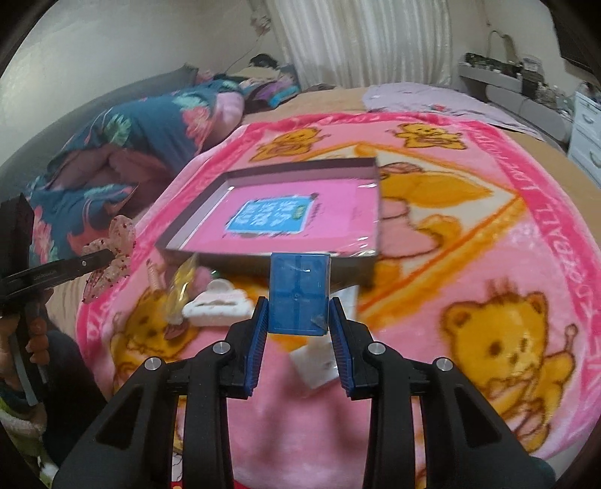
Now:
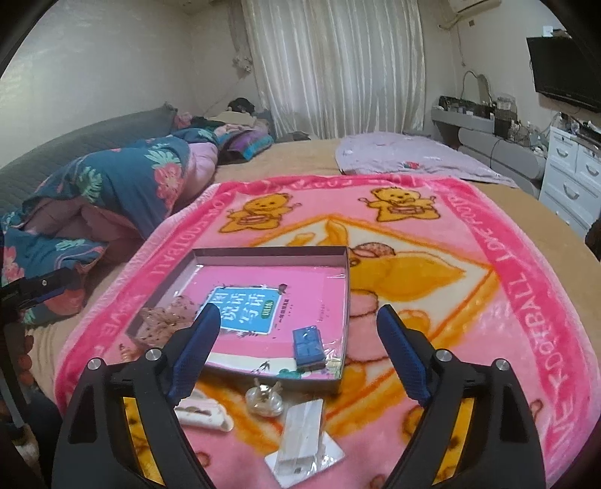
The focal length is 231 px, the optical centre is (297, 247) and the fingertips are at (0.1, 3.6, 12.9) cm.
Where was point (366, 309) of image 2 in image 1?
[398, 212]
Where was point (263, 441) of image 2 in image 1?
[288, 337]
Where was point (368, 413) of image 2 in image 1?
[404, 306]
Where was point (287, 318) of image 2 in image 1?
[319, 218]
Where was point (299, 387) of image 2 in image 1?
[332, 275]
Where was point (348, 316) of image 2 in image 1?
[380, 218]
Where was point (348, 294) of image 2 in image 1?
[379, 200]
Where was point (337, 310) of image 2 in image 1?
[368, 212]
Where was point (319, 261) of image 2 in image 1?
[349, 173]
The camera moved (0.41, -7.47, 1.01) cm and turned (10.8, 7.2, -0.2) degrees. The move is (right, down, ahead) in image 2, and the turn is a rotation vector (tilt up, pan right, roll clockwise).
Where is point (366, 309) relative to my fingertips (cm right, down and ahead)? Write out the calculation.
In image 1: (398, 212)
Lens distortion: too large to triangulate
Depth: about 29.8 cm
Right of the camera: about 9.4 cm
Down from the camera: about 8.4 cm
Offset = (right, down, depth) - fingertips = (9.4, 8.4, 29.8) - (0.1, 3.6, 12.9) = (9.3, 4.8, 16.9) cm
Between the fingers? no
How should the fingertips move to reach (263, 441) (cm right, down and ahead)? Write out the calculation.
In image 1: (288, 337)
Lens distortion: too large to triangulate
Depth: about 16.1 cm
Right of the camera: about -3.3 cm
Down from the camera: about 18.7 cm
Offset = (right, down, depth) - fingertips = (-3.3, 18.7, 16.1) - (0.1, 3.6, 12.9) = (-3.4, 15.1, 3.2) cm
Between the fingers? no
